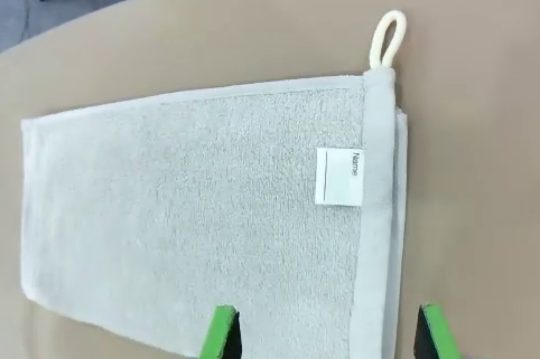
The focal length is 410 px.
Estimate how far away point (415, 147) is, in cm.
21.0
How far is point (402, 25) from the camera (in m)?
0.200
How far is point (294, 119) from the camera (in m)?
0.232
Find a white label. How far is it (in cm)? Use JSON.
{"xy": [336, 177], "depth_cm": 22.6}
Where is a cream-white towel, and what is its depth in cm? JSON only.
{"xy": [201, 220], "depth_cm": 26.4}
